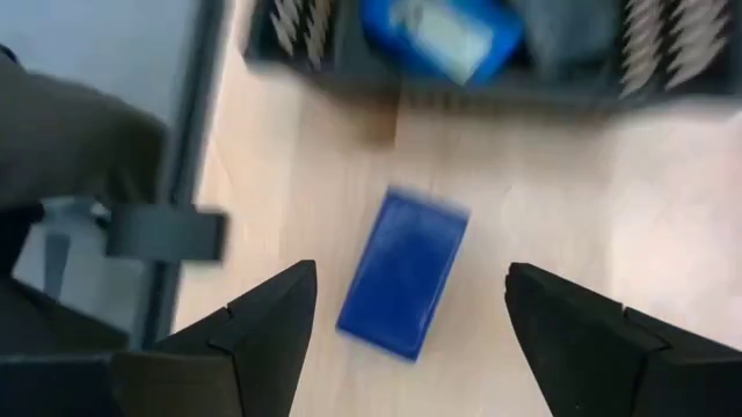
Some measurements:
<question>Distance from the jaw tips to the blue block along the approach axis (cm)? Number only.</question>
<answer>2.7</answer>
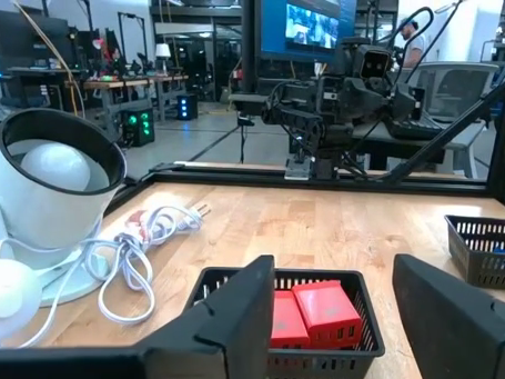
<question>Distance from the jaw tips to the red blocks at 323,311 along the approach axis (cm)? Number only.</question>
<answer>14.9</answer>
